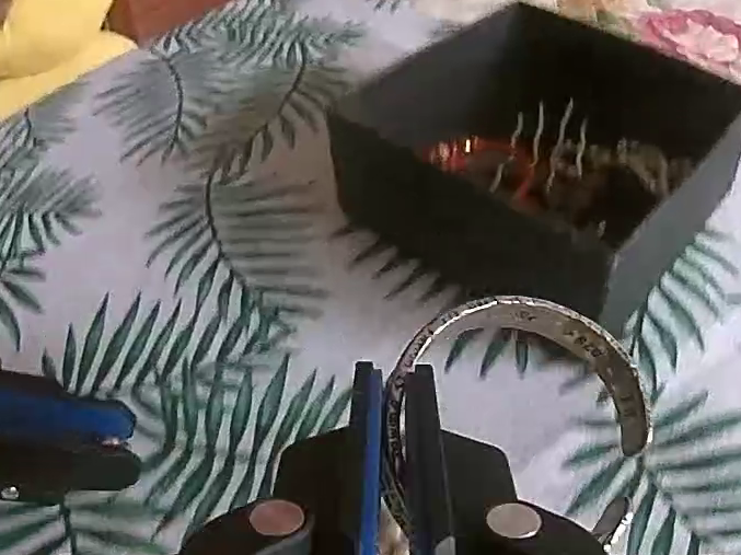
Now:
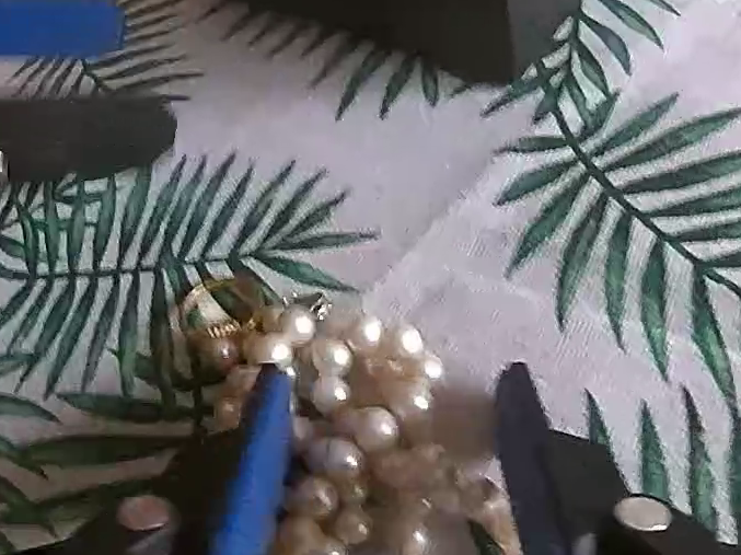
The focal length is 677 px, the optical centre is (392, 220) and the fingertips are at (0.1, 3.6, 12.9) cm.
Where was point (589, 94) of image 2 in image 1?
[642, 384]
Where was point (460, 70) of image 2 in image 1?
[546, 346]
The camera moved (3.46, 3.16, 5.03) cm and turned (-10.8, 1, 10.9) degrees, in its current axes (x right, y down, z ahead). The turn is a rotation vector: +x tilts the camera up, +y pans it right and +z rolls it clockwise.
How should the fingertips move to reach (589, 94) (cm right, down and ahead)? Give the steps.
Match in image 1: (642, 384)
Lens distortion: too large to triangulate
Depth ≈ 17.1 cm
Right of the camera ≈ 5.2 cm
Down from the camera ≈ -3.3 cm
From the fingertips = (right, down, depth) - fingertips = (5.2, -3.3, 17.1) - (0.1, 3.6, 12.9) = (5.1, -6.9, 4.2) cm
Would closing now pinch that exact spot? no
